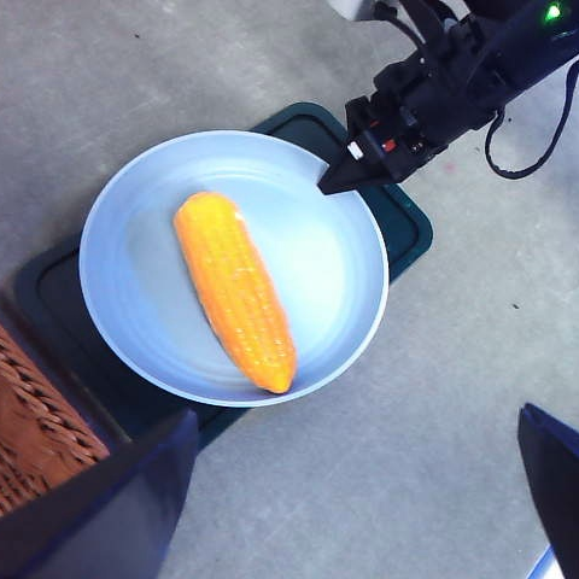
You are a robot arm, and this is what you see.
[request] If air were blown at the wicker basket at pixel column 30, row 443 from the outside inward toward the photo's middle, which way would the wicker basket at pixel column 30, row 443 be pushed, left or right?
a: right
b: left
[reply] a
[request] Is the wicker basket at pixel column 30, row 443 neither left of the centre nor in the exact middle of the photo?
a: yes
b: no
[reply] b
